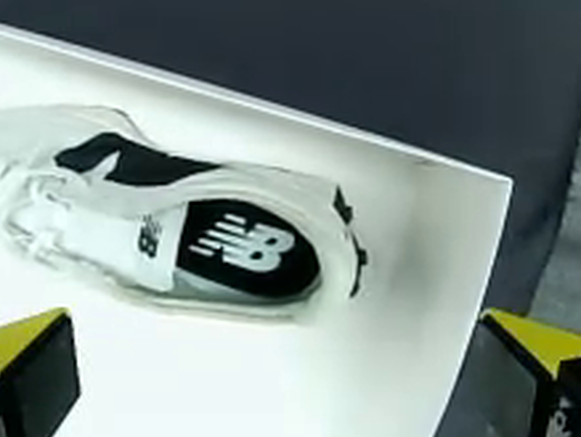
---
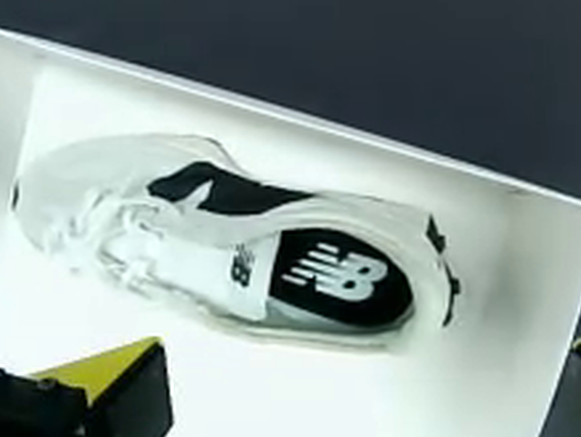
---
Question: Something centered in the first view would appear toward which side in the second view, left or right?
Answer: Right

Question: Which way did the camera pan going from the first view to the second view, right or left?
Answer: Left

